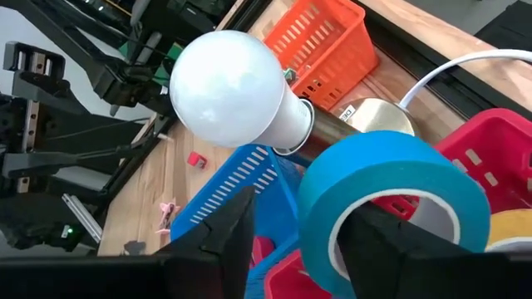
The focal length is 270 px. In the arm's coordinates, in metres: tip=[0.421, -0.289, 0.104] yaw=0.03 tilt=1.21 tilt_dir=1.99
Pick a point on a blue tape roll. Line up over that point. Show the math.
Blue tape roll: pixel (381, 163)
Where the gripper would land: (405, 254)
Error right in the image ~ 0.039 m, ignoring height (the point only appears left of the landing spot because of the viewpoint)
Error up in the image ~ -0.010 m, ignoring height (the point only appears above the landing spot because of the viewpoint)
Image right, in the arm's axes = (cos(yaw), sin(yaw)) = (cos(0.03), sin(0.03)) = (1.000, 0.030)
Image up, in the arm's axes = (-sin(yaw), cos(yaw)) = (-0.030, 1.000)
Move = error right * image right + error up * image up = 0.039 * (1.000, 0.030) + (-0.010) * (-0.030, 1.000) = (0.039, -0.009) m
New position = tip + move = (0.421, -0.289) + (0.039, -0.009) = (0.460, -0.298) m
Length of the move = sqrt(0.039**2 + (-0.009)**2) = 0.040 m
Lined up before moving (within 0.02 m)? 0.040 >= 0.02, so no
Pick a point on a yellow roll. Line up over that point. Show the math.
Yellow roll: pixel (510, 221)
Where the gripper would land: (405, 254)
Error right in the image ~ 0.058 m
Error up in the image ~ -0.013 m, ignoring height (the point only appears above the landing spot because of the viewpoint)
Image right, in the arm's axes = (cos(yaw), sin(yaw)) = (cos(0.03), sin(0.03)) = (1.000, 0.030)
Image up, in the arm's axes = (-sin(yaw), cos(yaw)) = (-0.030, 1.000)
Move = error right * image right + error up * image up = 0.058 * (1.000, 0.030) + (-0.013) * (-0.030, 1.000) = (0.058, -0.011) m
New position = tip + move = (0.421, -0.289) + (0.058, -0.011) = (0.479, -0.300) m
Length of the move = sqrt(0.058**2 + (-0.011)**2) = 0.059 m
Lined up before moving (within 0.02 m)? 0.059 >= 0.02, so no
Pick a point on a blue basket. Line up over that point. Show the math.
Blue basket: pixel (253, 167)
Where the gripper would land: (405, 254)
Error right in the image ~ -0.102 m
Error up in the image ~ 0.098 m
Image right, in the arm's axes = (cos(yaw), sin(yaw)) = (cos(0.03), sin(0.03)) = (1.000, 0.030)
Image up, in the arm's axes = (-sin(yaw), cos(yaw)) = (-0.030, 1.000)
Move = error right * image right + error up * image up = -0.102 * (1.000, 0.030) + 0.098 * (-0.030, 1.000) = (-0.105, 0.095) m
New position = tip + move = (0.421, -0.289) + (-0.105, 0.095) = (0.316, -0.194) m
Length of the move = sqrt((-0.105)**2 + 0.095**2) = 0.142 m
Lined up before moving (within 0.02 m)? 0.142 >= 0.02, so no
